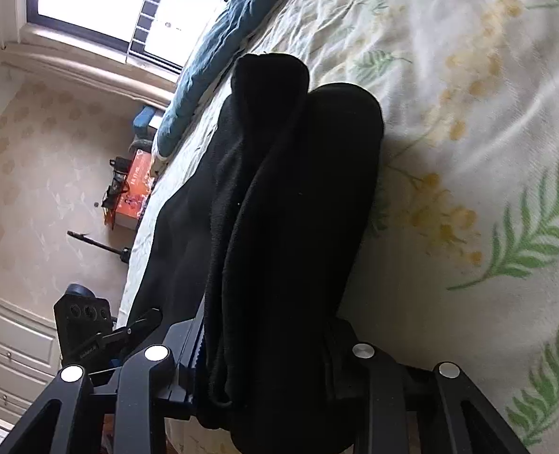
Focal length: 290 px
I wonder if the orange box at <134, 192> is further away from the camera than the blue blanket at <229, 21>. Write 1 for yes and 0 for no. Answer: 1
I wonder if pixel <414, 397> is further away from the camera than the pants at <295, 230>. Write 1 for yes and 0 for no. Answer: 0
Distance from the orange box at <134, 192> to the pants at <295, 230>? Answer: 2.092 meters
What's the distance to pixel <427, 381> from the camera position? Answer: 0.072 meters
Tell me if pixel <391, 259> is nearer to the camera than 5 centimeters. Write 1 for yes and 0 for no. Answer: 0
